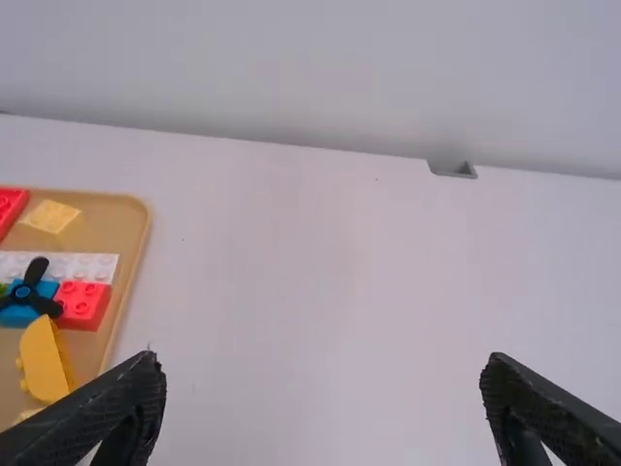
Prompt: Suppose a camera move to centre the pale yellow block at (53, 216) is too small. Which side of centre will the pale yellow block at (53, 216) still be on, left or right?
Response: Left.

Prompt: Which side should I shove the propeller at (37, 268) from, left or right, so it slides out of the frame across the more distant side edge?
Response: Left.

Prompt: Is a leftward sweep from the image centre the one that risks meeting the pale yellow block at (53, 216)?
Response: Yes.

